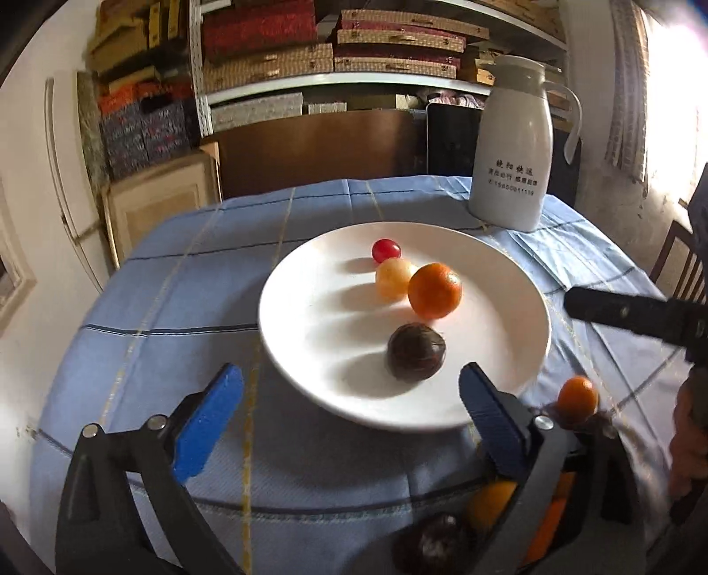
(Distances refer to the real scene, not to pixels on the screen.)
d(the spot at (437, 362), the spot at (227, 72)):
120 cm
the spot at (496, 124) to the spot at (332, 368) dist:
42 cm
the spot at (339, 246) vs the spot at (437, 362) farther:
the spot at (339, 246)
real distance the spot at (282, 293) to the spot at (373, 399):
13 cm
